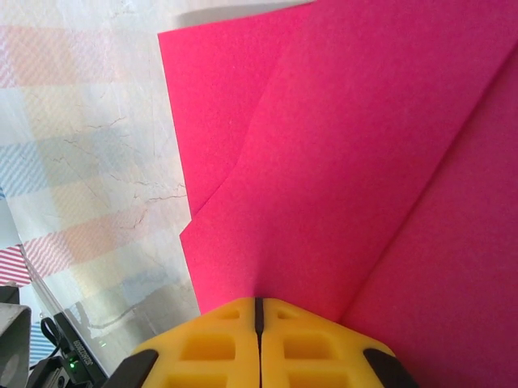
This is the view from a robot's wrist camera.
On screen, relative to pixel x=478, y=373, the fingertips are higher.
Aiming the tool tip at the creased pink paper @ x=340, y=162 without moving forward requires 1.5 centimetres right and 5.1 centimetres up.
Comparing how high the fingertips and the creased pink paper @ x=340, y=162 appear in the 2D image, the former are lower.
